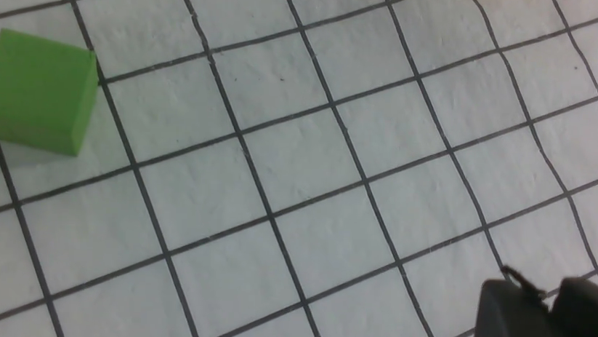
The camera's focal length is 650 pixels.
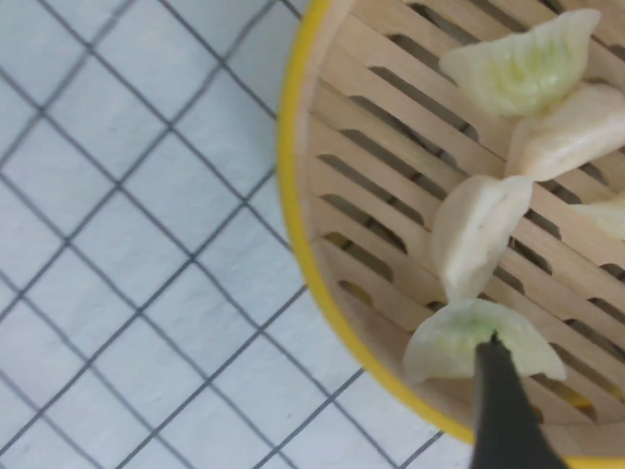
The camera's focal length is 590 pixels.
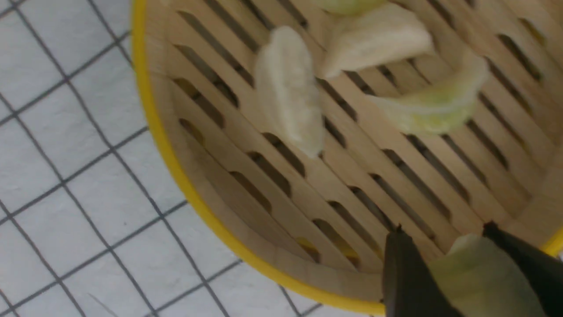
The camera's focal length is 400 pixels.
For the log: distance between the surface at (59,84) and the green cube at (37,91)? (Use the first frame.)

about 0.008 metres

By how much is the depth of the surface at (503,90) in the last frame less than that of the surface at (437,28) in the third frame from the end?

0.118 metres

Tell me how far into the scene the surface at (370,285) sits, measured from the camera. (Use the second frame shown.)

about 0.251 metres

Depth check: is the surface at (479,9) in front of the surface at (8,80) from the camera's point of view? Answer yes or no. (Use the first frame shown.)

no

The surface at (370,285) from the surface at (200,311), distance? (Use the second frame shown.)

about 0.090 metres

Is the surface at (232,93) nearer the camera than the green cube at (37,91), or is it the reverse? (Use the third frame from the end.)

the green cube at (37,91)

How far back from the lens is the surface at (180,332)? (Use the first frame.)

about 0.267 metres

